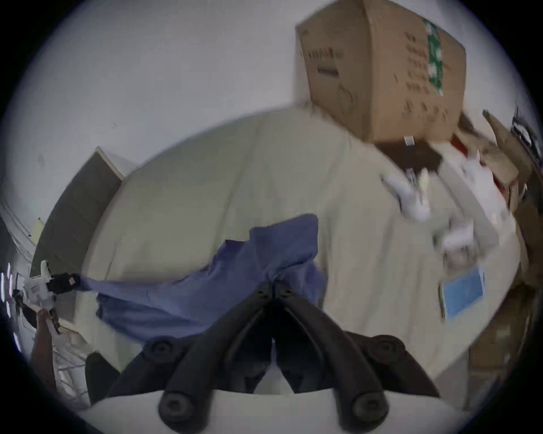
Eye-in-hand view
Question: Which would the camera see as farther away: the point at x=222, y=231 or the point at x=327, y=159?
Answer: the point at x=327, y=159

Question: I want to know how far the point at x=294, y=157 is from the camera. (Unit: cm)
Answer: 43.2cm

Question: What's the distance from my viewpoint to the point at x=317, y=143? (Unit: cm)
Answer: 45.7cm

